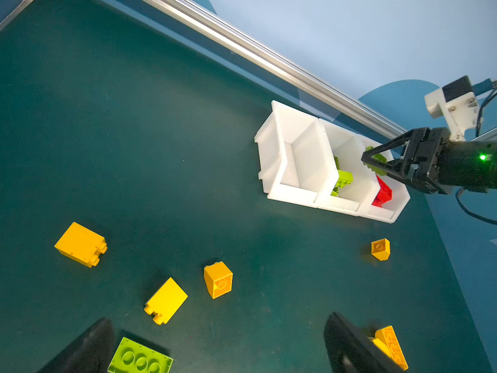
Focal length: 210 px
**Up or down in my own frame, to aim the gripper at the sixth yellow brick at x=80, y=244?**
Move the gripper down.

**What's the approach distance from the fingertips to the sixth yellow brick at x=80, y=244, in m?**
Around 0.120 m forward.

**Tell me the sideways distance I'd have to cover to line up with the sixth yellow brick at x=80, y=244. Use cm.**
15.2 cm left, more or less.

